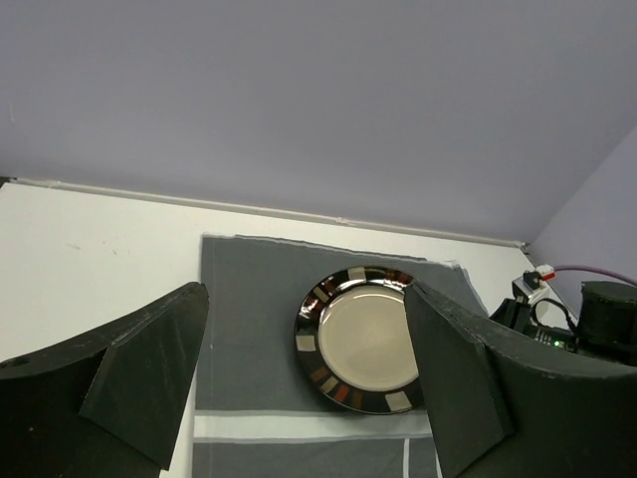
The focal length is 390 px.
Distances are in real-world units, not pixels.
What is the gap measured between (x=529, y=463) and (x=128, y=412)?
0.09 meters

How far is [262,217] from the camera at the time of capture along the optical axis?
2.493ft

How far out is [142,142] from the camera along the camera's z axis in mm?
656

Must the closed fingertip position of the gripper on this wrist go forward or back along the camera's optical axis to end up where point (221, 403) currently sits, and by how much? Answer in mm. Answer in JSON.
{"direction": "forward", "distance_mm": 314}

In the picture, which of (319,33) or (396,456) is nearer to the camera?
(396,456)

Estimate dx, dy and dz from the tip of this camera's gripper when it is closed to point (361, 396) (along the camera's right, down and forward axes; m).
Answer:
(0.058, 0.180, 0.352)

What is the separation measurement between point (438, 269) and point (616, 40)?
1.694 ft

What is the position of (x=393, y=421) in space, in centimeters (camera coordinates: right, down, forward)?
(9.6, 23.6, 51.6)

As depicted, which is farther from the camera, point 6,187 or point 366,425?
point 6,187

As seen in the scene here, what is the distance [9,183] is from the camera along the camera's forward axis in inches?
24.50

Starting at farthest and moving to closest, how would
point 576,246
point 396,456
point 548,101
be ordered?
1. point 576,246
2. point 548,101
3. point 396,456

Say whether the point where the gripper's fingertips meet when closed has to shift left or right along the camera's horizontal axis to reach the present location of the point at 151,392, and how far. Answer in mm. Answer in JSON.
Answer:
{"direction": "left", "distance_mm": 39}

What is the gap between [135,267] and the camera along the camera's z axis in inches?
22.62

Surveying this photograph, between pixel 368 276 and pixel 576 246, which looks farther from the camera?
pixel 576 246

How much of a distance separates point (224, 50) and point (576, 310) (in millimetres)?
927

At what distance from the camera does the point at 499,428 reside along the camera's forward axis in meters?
0.07

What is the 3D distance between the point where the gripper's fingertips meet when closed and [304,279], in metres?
0.52

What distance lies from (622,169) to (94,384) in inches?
41.44

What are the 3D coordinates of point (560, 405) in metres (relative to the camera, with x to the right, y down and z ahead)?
(0.034, 0.023, 0.055)

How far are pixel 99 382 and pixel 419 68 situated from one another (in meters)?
0.70

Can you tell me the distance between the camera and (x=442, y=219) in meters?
0.92

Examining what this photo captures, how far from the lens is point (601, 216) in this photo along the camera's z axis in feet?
2.86

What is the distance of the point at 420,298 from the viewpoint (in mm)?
132

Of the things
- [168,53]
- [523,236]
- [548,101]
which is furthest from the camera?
[523,236]

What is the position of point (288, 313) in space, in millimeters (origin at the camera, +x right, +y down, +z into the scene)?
(-51, 105, 597)

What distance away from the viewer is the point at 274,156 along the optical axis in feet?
2.37

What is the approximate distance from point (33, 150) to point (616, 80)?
3.471 feet
